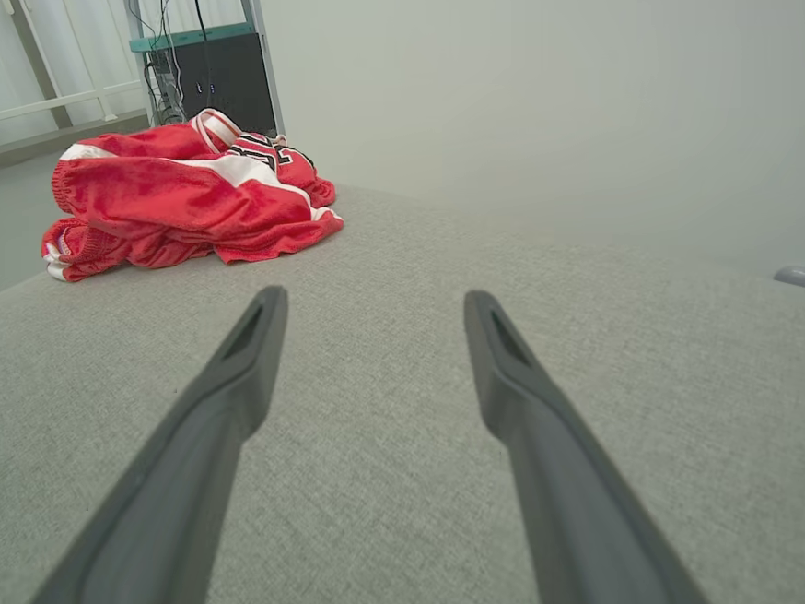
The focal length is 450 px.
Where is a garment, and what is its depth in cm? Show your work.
Position in the image: (192, 188)
Endpoints: (57, 204), (316, 175)
Apparent span = √((316 - 57)² + (204 - 175)²) = 261 px
Actual span ≈ 22.2 cm
Distance = focal length · actual span / apparent span = 450 · 22.2 / 261 = 38.3 cm
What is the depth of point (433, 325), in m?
0.273
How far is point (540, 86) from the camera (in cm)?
62.0
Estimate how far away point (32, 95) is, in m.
2.882
